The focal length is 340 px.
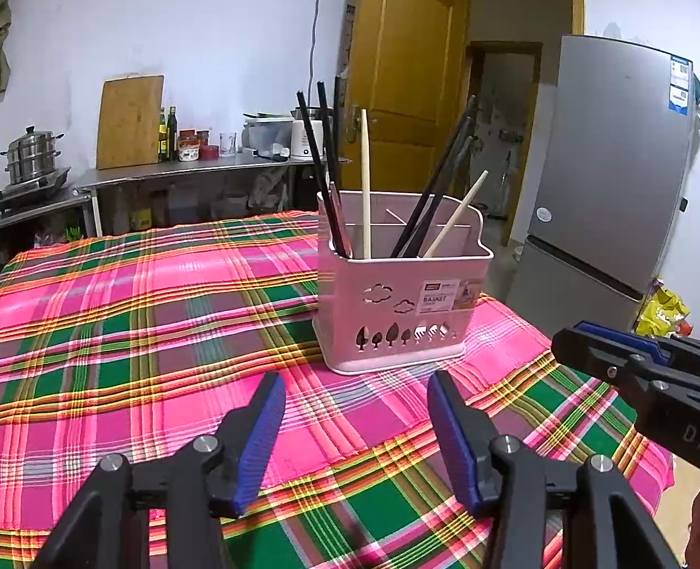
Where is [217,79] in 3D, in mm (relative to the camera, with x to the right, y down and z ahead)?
(-653, -1010, 1335)

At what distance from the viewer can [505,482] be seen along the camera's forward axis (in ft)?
0.20

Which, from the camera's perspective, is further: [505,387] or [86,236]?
[86,236]

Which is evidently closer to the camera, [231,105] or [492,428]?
[492,428]

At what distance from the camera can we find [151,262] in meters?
0.43

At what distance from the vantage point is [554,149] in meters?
0.90

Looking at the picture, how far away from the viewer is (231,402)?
0.24 metres

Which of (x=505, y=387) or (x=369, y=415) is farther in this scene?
(x=505, y=387)

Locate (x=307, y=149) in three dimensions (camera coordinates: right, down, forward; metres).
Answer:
(-0.179, -0.573, 1.336)

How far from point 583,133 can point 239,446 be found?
116.8 centimetres

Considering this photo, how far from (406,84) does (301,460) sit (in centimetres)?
180.9

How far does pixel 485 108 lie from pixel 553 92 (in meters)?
1.12

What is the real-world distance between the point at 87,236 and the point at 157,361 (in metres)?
1.06

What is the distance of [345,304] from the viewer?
262 millimetres

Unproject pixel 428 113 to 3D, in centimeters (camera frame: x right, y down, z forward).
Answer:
(44.1, -97.5, 169.9)

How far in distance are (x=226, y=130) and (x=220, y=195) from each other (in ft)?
1.10

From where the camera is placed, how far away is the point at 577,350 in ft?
0.43

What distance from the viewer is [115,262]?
1.425 feet

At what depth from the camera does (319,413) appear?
24.4cm

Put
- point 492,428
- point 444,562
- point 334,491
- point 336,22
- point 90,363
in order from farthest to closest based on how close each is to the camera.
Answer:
point 336,22 > point 90,363 > point 334,491 > point 444,562 > point 492,428

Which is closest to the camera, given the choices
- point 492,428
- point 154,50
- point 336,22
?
point 492,428

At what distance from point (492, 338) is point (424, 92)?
5.659 ft

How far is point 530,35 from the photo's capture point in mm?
2004
